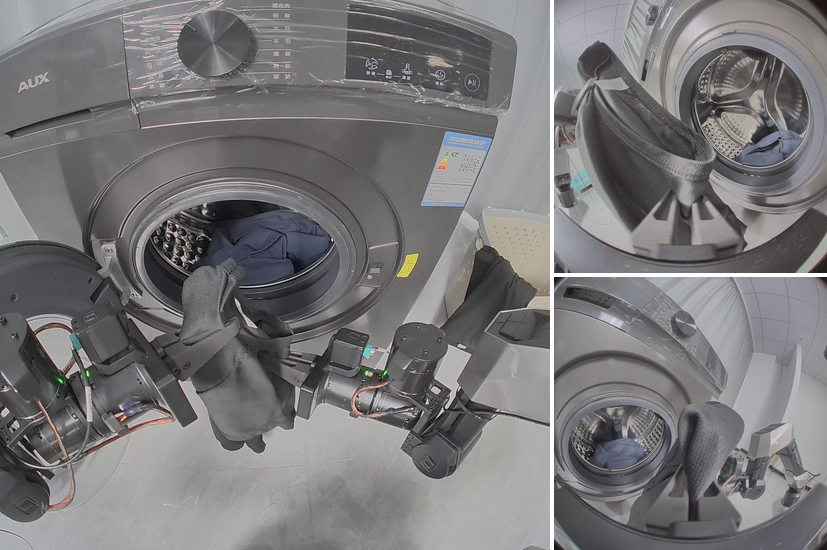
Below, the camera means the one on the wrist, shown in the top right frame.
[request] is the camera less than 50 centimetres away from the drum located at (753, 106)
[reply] Yes.
